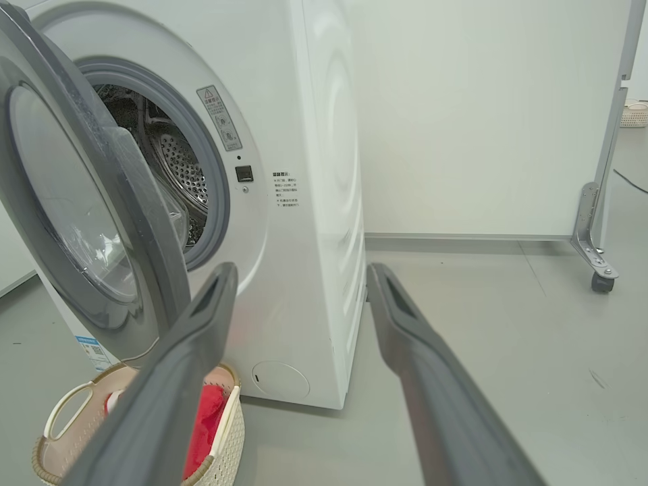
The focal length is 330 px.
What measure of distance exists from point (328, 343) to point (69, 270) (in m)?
0.46

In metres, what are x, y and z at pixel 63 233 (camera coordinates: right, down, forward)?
(-0.445, -0.018, 0.519)

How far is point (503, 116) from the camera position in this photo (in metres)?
0.88

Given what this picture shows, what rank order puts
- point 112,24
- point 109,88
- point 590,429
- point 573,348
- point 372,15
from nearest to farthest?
point 112,24, point 109,88, point 590,429, point 573,348, point 372,15

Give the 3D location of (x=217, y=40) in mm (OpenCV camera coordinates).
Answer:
(-115, -218, 357)

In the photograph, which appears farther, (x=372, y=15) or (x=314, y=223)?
(x=372, y=15)

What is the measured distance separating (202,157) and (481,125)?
750 mm

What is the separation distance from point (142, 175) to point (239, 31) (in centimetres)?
19.9

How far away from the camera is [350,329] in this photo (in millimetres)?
675

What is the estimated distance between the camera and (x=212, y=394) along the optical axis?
53.3 centimetres

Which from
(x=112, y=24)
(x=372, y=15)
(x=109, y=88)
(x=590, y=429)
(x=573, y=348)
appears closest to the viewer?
(x=112, y=24)

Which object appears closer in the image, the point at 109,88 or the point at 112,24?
the point at 112,24

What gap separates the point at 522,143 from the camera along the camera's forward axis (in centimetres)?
90.1

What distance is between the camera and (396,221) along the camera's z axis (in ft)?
3.49

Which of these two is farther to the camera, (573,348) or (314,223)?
(573,348)

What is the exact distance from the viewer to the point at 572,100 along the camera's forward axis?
84.1 centimetres

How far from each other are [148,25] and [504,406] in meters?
0.78

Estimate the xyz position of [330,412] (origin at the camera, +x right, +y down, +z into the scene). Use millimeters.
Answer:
(12, 322, 609)

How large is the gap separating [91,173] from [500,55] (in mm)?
916

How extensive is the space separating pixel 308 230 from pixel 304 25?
0.23 metres

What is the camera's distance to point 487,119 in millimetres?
894

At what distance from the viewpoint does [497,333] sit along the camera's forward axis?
0.76 m

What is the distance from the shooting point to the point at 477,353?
0.71 metres
